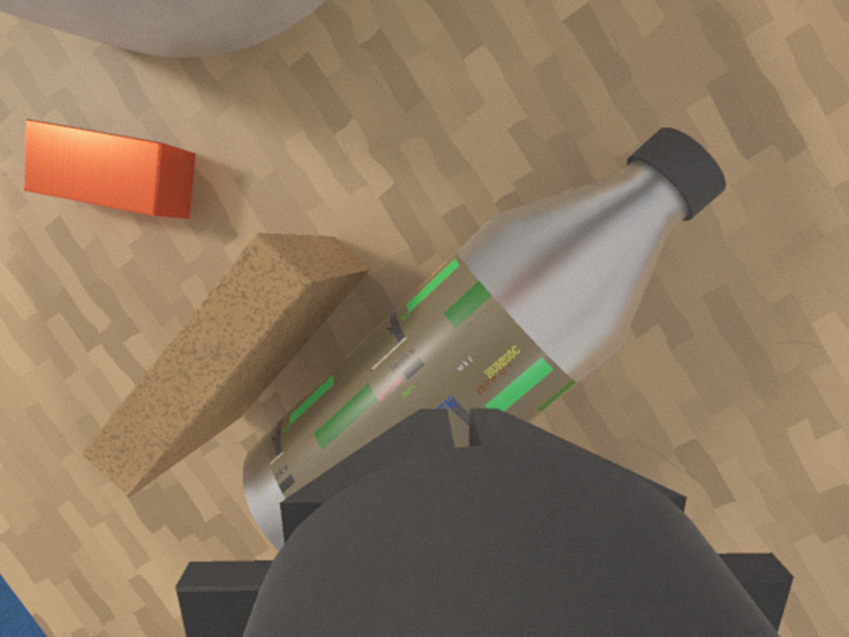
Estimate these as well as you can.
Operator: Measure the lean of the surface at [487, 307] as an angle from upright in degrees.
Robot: 67°
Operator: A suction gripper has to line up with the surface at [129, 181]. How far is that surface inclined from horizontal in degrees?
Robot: 0°
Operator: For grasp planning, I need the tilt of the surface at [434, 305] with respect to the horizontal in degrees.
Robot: 48°
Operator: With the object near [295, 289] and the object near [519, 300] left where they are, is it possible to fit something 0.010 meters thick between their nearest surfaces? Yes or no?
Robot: yes
